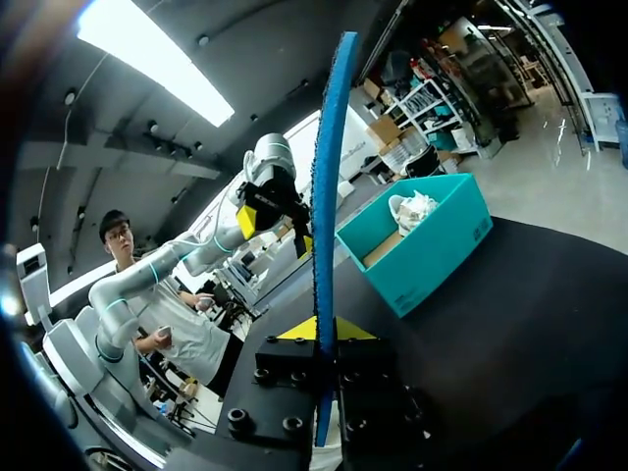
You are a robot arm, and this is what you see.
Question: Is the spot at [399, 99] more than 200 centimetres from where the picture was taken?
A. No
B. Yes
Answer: B. Yes

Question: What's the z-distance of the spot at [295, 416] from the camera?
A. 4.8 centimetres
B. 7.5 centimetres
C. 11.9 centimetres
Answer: A. 4.8 centimetres

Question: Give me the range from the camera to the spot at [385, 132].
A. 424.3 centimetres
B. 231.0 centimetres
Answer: B. 231.0 centimetres

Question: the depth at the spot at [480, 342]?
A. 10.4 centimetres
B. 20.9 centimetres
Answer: B. 20.9 centimetres

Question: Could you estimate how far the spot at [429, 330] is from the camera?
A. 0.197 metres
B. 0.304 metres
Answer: B. 0.304 metres

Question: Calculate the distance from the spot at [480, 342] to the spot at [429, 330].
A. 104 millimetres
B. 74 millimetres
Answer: A. 104 millimetres

